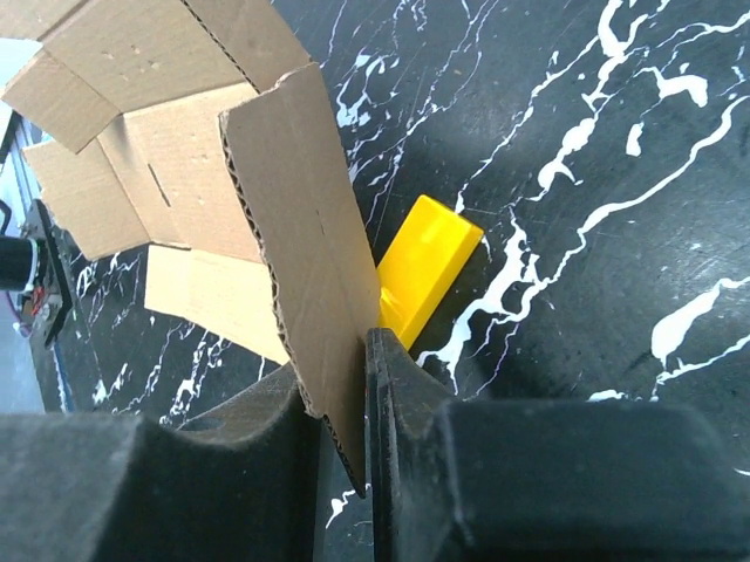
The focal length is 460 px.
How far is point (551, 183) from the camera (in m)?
0.174
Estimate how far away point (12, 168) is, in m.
0.685
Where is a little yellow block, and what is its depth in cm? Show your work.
Location: (436, 240)
Endpoints: (386, 251), (446, 290)
Apparent size = sqrt((446 - 386)^2 + (290 - 251)^2) = 72 px
True size: about 3.1 cm
Depth = focal length * true size / apparent size = 460 * 3.1 / 72 = 19.8 cm
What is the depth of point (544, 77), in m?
0.179
